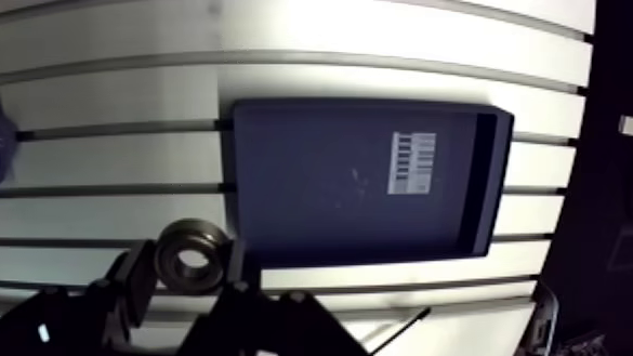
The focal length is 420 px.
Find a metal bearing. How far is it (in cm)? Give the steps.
Pixel: (189, 235)
Edges: (185, 293), (195, 220)
Size in the image = √((195 - 185)² + (293 - 220)²) = 74 px
Real size ≈ 3.2 cm
Depth = focal length · real size / size in the image = 420 · 3.2 / 74 = 18.2 cm
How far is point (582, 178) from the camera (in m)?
1.364
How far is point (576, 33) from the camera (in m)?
0.266
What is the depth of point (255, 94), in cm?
28.8
